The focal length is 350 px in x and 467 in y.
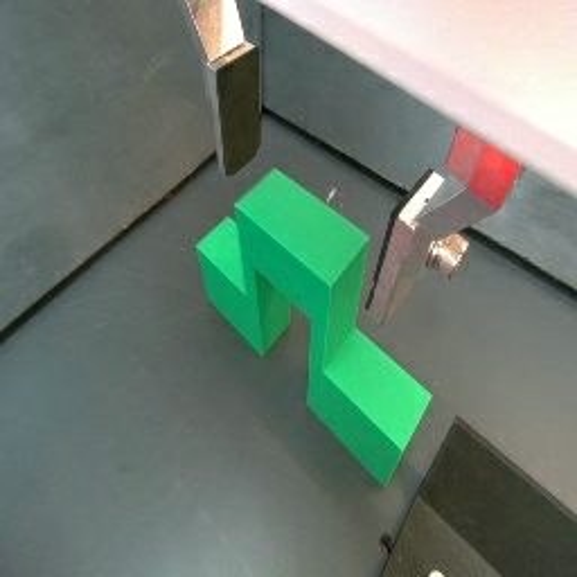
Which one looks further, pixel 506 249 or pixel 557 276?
pixel 506 249

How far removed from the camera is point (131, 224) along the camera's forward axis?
1.054ft

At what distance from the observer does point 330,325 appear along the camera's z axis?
171mm

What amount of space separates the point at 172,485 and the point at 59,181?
0.202 meters

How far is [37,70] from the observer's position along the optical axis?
27.2 cm

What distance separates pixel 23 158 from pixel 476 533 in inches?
13.94

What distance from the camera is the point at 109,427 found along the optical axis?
229 mm

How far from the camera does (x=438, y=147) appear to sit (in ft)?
0.997

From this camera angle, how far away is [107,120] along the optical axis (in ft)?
0.987

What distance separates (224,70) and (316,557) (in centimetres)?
18.6

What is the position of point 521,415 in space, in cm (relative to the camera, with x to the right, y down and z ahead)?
(15.5, 6.0, 22.5)

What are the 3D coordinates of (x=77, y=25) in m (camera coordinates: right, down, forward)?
(-0.168, -0.164, 0.288)

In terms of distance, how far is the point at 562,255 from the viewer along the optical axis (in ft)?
0.873

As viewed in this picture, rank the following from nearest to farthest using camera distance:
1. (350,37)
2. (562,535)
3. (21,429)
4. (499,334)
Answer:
(350,37) → (562,535) → (21,429) → (499,334)

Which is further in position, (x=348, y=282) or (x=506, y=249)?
(x=506, y=249)

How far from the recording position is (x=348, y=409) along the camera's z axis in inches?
7.60

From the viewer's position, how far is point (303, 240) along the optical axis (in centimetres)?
16.5

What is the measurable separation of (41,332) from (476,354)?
0.321 m

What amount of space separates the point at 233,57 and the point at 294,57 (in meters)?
0.258

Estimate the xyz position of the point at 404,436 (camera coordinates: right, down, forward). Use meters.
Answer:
(0.061, 0.054, 0.175)

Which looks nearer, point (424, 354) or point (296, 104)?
point (424, 354)

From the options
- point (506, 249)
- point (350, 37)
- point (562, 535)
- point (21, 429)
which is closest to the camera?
point (350, 37)

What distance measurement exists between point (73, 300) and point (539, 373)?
1.140 ft
